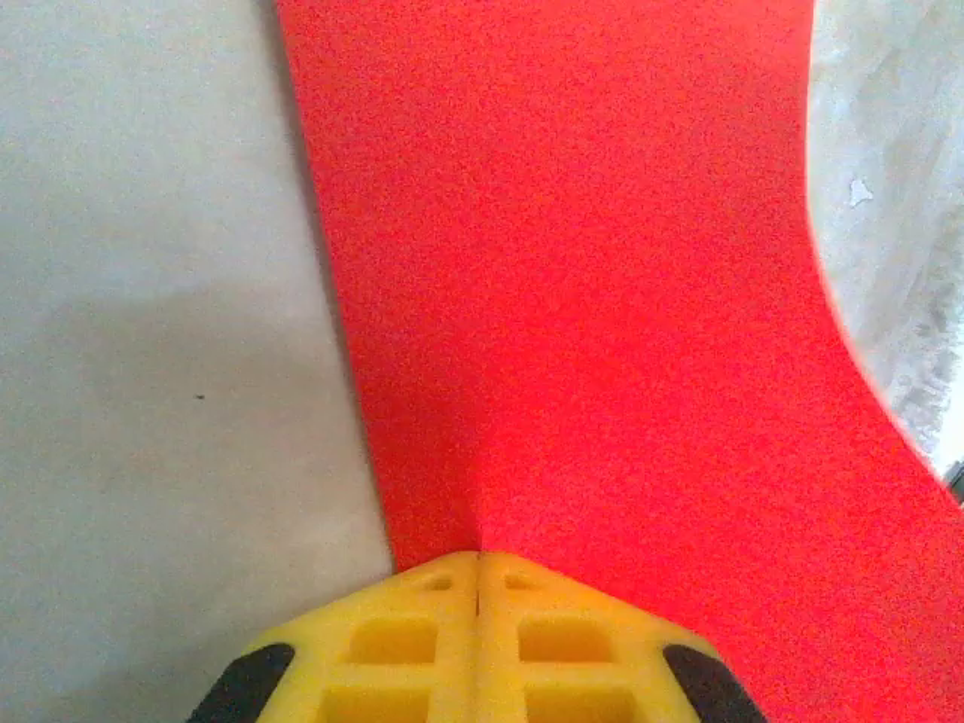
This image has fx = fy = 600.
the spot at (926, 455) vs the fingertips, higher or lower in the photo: higher
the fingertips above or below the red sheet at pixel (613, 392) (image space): below
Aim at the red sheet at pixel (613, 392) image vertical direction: up
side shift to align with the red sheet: right: 1 inch
